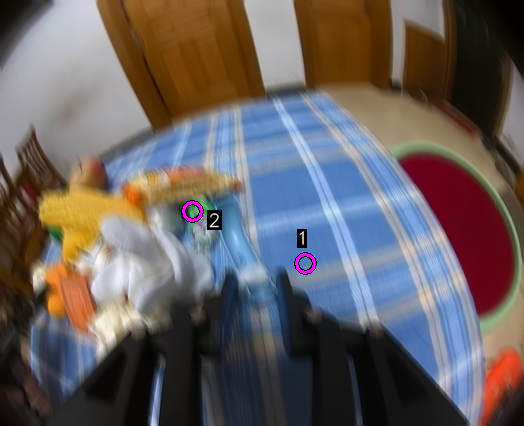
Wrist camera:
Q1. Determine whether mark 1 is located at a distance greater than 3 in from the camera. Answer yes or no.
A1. yes

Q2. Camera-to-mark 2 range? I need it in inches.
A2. 6.0 in

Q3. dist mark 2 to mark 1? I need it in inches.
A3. 3.7 in

